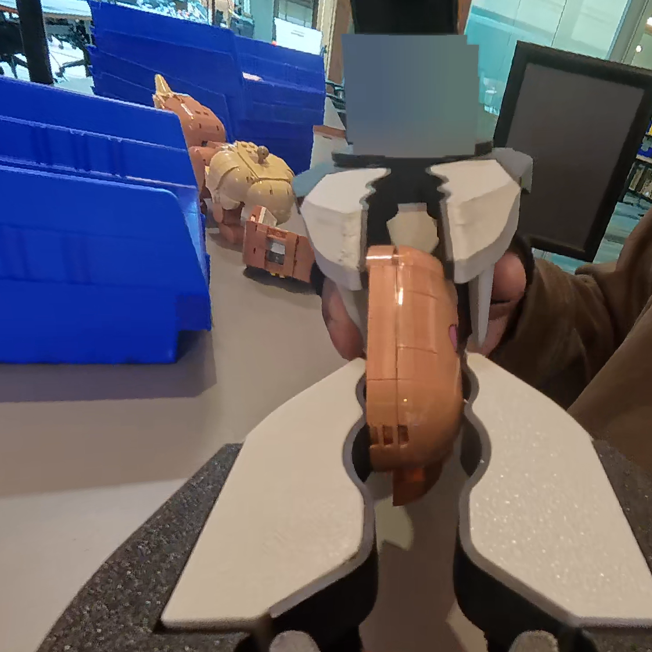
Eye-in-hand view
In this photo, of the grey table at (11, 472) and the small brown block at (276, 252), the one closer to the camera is the grey table.
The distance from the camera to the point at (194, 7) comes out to 575 centimetres.
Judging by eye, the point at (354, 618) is 7 centimetres from the camera.
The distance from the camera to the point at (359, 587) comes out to 7 centimetres.
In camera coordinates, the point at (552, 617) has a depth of 5 centimetres.
